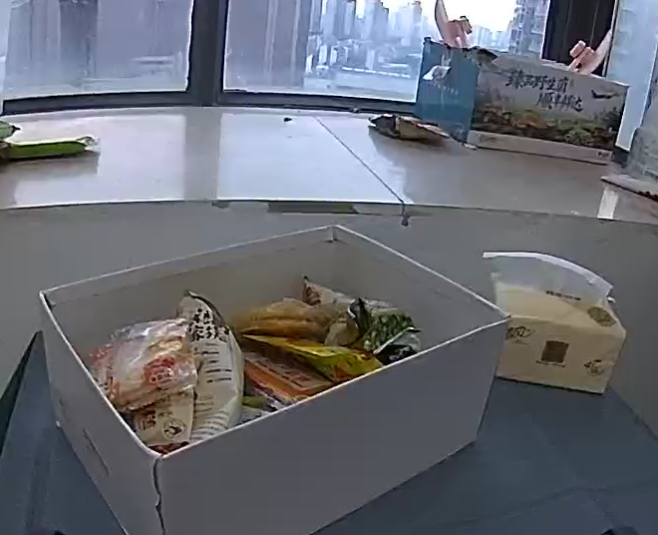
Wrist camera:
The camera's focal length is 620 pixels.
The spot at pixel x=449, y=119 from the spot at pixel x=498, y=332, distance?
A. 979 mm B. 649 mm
B

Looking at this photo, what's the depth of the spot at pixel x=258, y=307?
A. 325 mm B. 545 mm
B

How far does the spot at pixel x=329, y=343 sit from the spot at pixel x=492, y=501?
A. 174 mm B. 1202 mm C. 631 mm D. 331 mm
A

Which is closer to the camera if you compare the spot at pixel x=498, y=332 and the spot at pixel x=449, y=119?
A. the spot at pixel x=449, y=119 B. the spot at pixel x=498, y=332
B

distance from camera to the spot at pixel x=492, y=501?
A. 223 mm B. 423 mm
B

